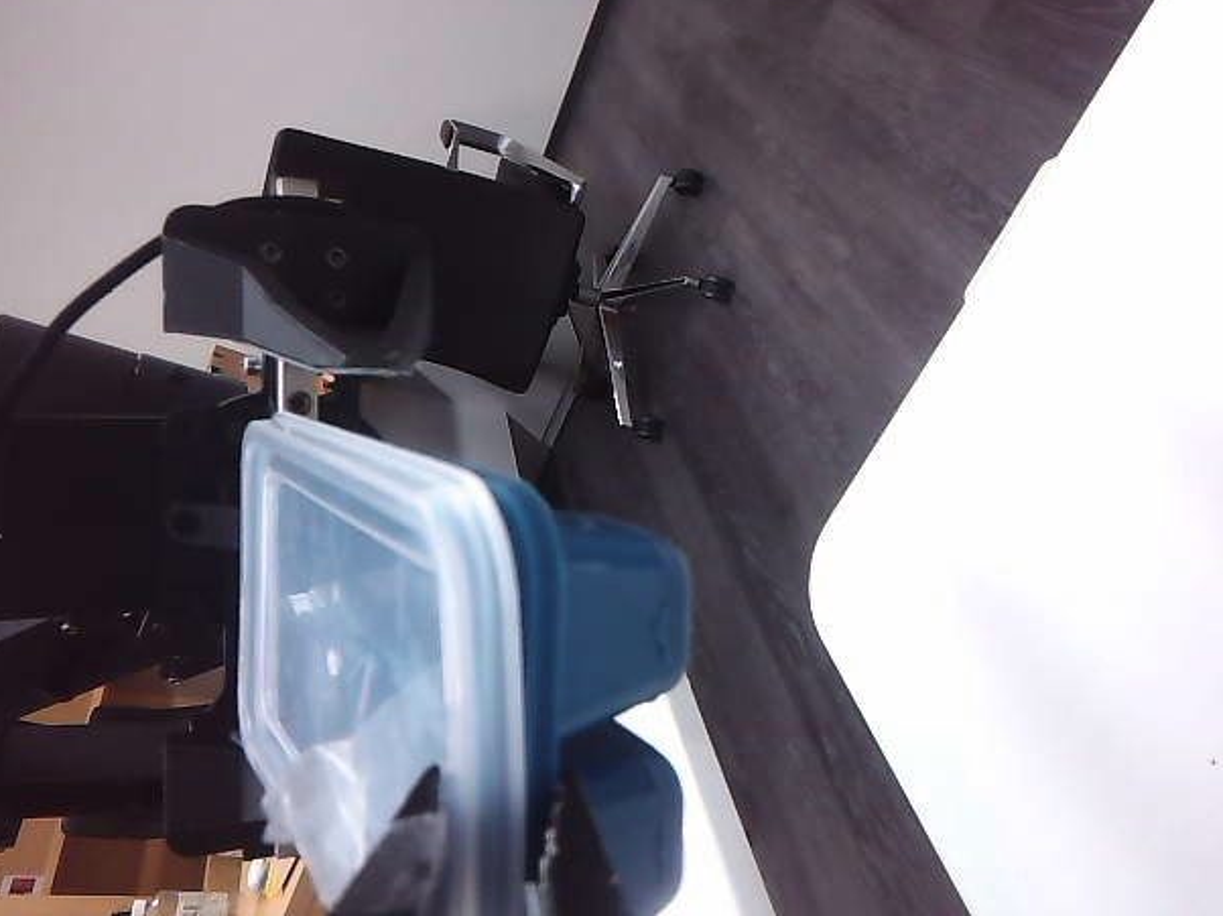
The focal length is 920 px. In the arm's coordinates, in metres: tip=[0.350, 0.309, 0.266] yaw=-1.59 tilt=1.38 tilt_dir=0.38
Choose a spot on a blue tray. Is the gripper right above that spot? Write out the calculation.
Blue tray: pixel (604, 622)
Going straight down, the gripper lands at: (508, 786)
Error right in the image ≈ -0.009 m, ignoring height (the point only appears right of the landing spot because of the viewpoint)
Error up in the image ≈ 0.024 m
Image right, in the arm's axes = (cos(yaw), sin(yaw)) = (cos(-1.59), sin(-1.59)) = (-0.019, -1.000)
Image up, in the arm's axes = (-sin(yaw), cos(yaw)) = (1.000, -0.019)
Move = error right × image right + error up × image up = -0.009 × (-0.019, -1.000) + 0.024 × (1.000, -0.019) = (0.024, 0.009) m
Goal = tip + move = (0.350, 0.309) + (0.024, 0.009) = (0.374, 0.318) m
Distance to move = √(0.024² + 0.009²) = 0.026 m
Lined up (within 0.02 m)? 0.026 ≥ 0.02, so no
